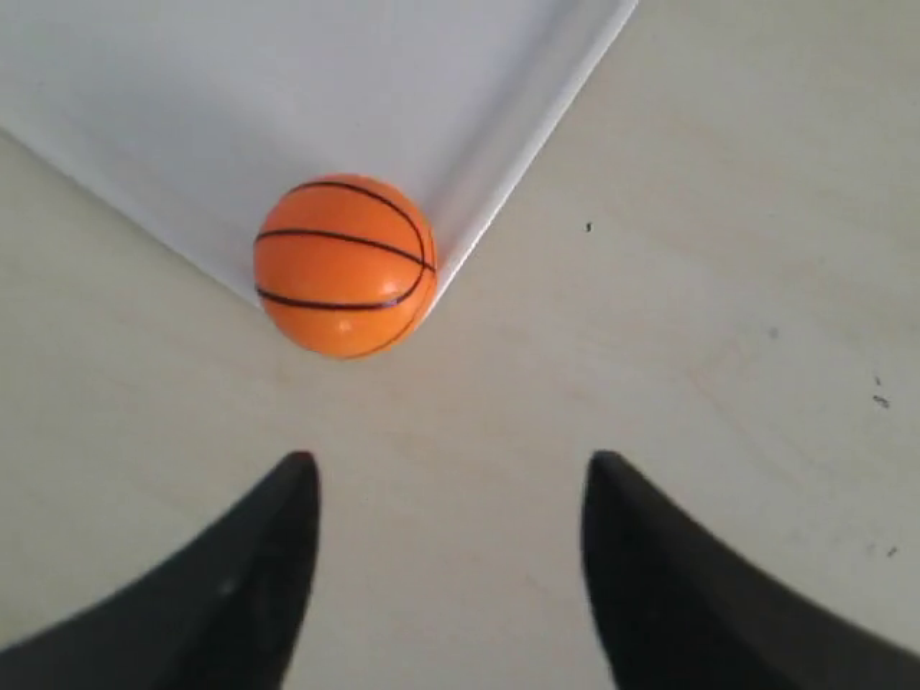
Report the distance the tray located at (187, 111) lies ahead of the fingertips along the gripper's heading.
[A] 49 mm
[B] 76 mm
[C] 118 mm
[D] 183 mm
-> D
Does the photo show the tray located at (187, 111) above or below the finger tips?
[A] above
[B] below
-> A
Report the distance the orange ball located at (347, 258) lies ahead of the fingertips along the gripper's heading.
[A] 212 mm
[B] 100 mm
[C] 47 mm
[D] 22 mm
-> B
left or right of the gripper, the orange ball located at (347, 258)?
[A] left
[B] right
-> A
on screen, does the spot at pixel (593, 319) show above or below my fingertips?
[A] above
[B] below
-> A
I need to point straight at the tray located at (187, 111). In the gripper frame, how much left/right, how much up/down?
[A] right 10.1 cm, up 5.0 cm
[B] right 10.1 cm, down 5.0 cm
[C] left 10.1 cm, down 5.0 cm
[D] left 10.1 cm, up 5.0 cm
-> D
